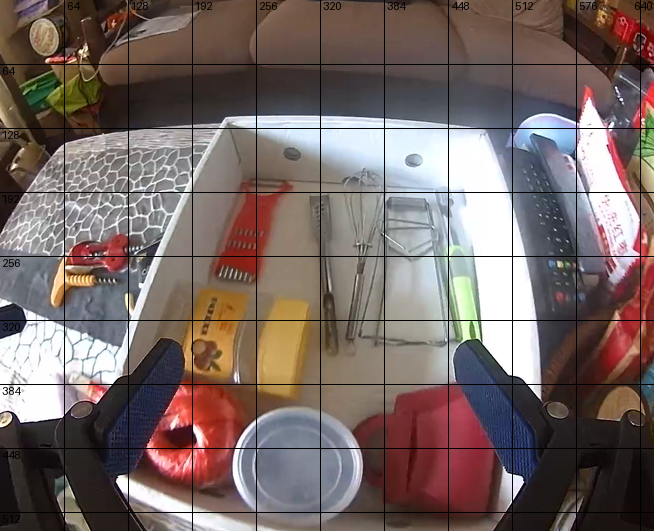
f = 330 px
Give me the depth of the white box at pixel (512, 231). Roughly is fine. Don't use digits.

Twenty-five centimetres.

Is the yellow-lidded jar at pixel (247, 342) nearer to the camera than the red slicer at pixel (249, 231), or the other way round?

The yellow-lidded jar.

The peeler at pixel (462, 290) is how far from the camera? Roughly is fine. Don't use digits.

Thirty-two centimetres.

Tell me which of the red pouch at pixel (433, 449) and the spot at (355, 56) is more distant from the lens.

The spot at (355, 56).

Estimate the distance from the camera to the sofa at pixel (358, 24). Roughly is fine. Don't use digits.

Seventy-five centimetres.

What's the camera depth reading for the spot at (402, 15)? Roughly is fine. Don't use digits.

Seventy-eight centimetres.

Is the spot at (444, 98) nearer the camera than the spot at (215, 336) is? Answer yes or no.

No.

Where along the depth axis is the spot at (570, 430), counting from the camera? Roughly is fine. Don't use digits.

Six centimetres.

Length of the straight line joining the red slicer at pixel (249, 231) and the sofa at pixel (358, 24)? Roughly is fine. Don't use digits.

Seventy-eight centimetres.

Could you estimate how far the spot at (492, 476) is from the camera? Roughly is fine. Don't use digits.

Nineteen centimetres.

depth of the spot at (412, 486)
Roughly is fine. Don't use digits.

Twenty centimetres.

